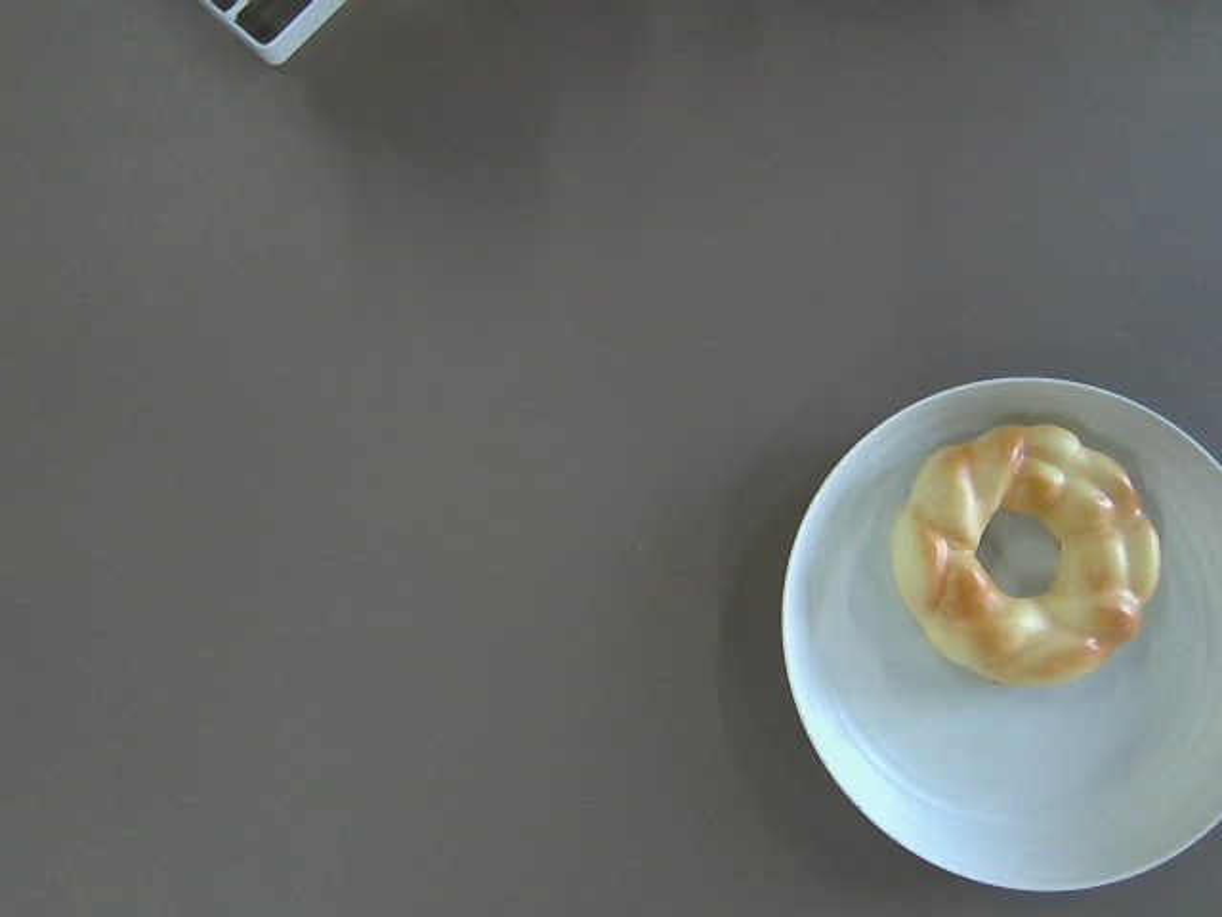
If the donut were shoved to the left across the picture, would it head toward the middle or the edge?
Answer: The middle
If the donut swapped spots with whatever lies at the centre of the frame, would the centre item head left or right?
Answer: Right
